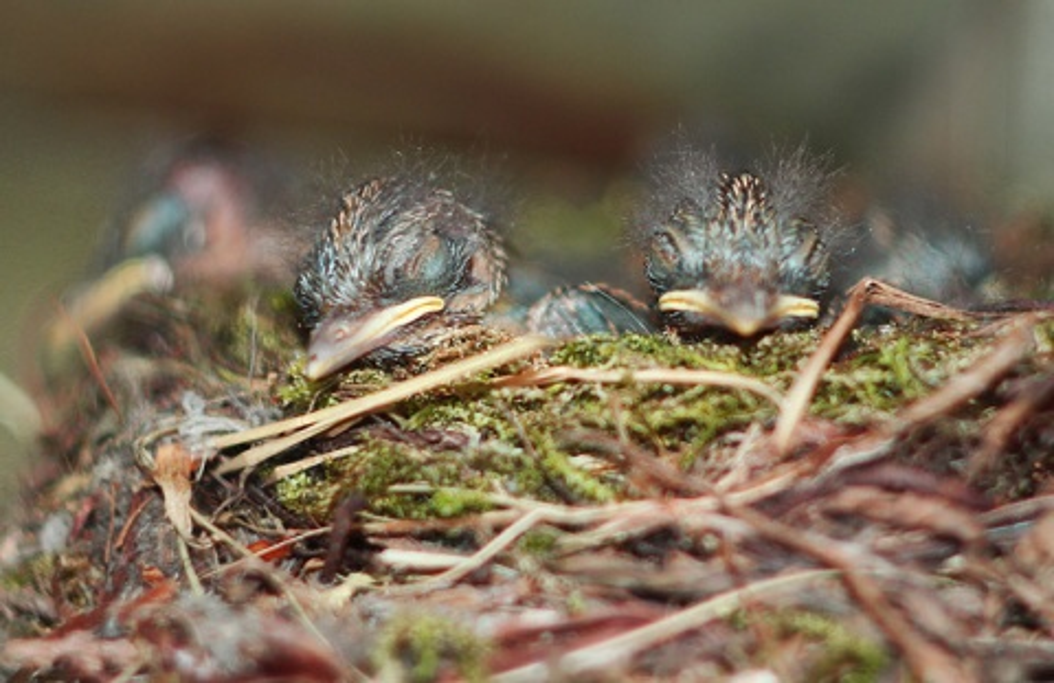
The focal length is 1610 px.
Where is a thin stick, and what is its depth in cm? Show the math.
Pixel: (367, 402)
Edge pixels: (218, 468), (547, 341)
Span in pixels = √((547 - 218)² + (468 - 341)²) = 353 px
Actual span ≈ 2.8 cm
Depth = focal length · actual span / span in pixels = 1610 · 2.8 / 353 = 12.8 cm
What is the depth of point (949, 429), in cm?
11.4
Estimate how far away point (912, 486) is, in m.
0.111
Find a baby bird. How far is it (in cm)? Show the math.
Pixel: (396, 273)
Edge pixels: (308, 343), (484, 216)
Span in pixels = √((484 - 308)² + (343 - 216)²) = 217 px
Actual span ≈ 2.0 cm
Depth = focal length · actual span / span in pixels = 1610 · 2.0 / 217 = 14.8 cm
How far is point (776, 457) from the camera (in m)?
0.115
